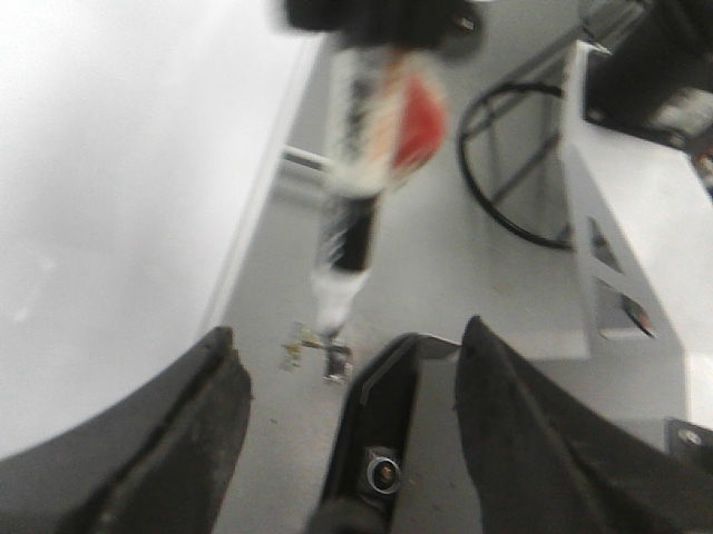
- distance camera to pixel <119, 385>: 0.35 meters.
- distance camera to pixel <167, 453>: 0.07 meters.
- distance camera to pixel <364, 338>: 1.18 meters.
- distance camera to pixel <162, 136>: 0.37 meters.
- distance camera to pixel <189, 248>: 0.40 meters.
- distance camera to pixel <632, 98>: 0.43 meters.
